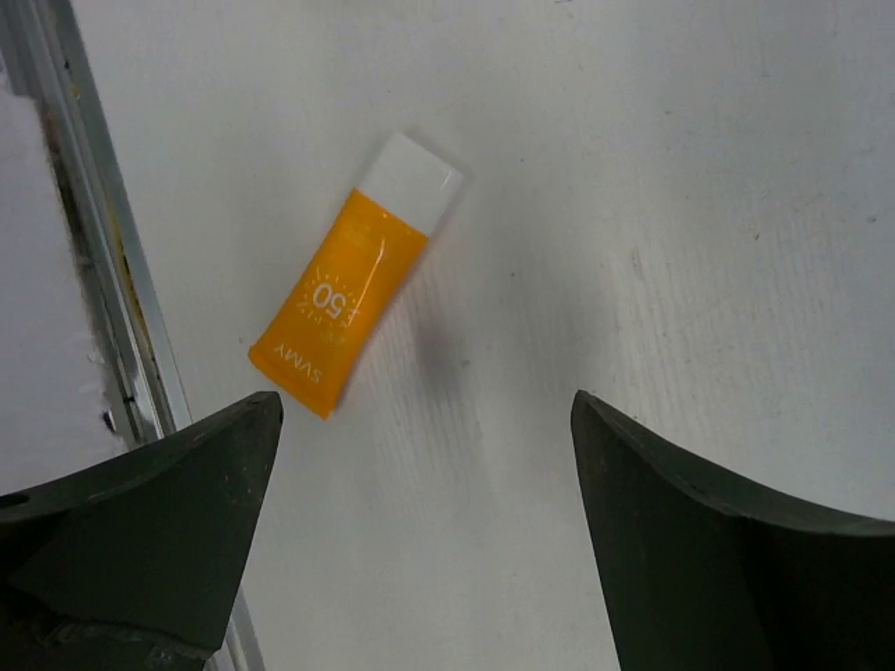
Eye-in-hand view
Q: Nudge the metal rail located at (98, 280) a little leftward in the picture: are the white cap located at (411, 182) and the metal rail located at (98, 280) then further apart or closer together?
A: further apart
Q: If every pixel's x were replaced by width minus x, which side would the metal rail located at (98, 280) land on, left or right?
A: right
